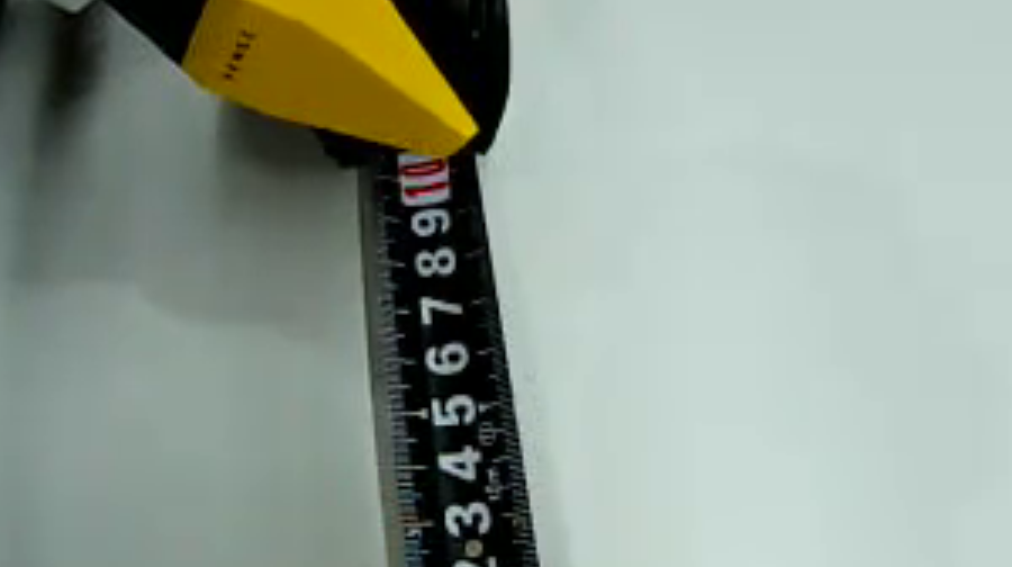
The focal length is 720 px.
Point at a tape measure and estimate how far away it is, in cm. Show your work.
Location: (453, 447)
Endpoints: (379, 438), (515, 417)
Span in pixels = √((515 - 379)² + (438 - 417)²) = 138 px
Real span ≈ 2.4 cm
Depth = focal length · real span / span in pixels = 720 · 2.4 / 138 = 12.5 cm
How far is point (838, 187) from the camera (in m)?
0.157
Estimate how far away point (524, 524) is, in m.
0.115
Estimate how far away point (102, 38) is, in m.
0.173
